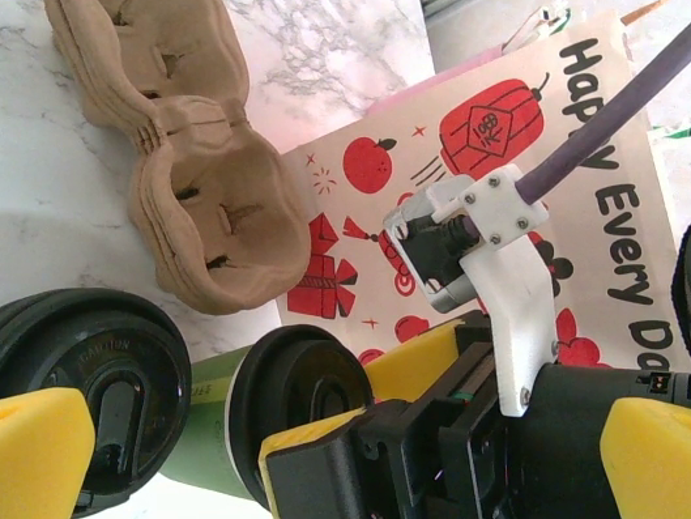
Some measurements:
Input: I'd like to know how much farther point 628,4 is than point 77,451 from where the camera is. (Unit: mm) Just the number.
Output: 592
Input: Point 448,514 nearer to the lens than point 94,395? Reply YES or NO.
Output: YES.
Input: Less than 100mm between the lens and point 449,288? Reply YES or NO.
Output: NO.
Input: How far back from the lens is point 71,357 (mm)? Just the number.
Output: 181
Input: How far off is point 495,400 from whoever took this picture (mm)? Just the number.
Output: 160
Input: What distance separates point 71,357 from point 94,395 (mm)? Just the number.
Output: 17
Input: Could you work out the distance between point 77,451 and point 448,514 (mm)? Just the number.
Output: 106
